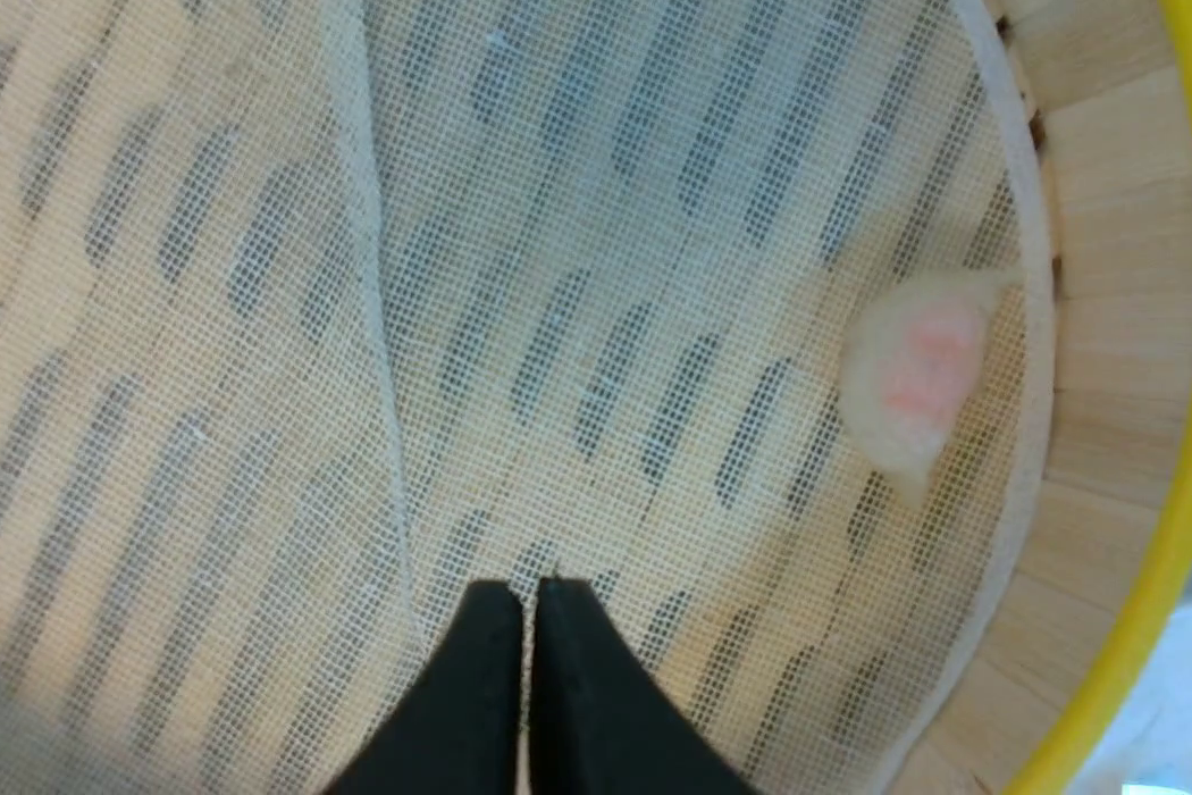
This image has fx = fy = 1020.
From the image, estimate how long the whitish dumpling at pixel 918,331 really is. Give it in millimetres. Judging from the image, the whitish dumpling at pixel 918,331 is about 37 mm long.
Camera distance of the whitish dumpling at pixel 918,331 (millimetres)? The whitish dumpling at pixel 918,331 lies at roughly 184 mm from the camera.
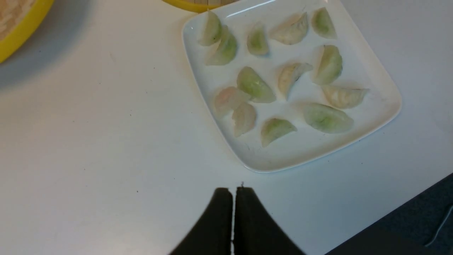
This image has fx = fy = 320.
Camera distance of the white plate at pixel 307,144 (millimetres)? The white plate at pixel 307,144 lies at roughly 393 mm from the camera.
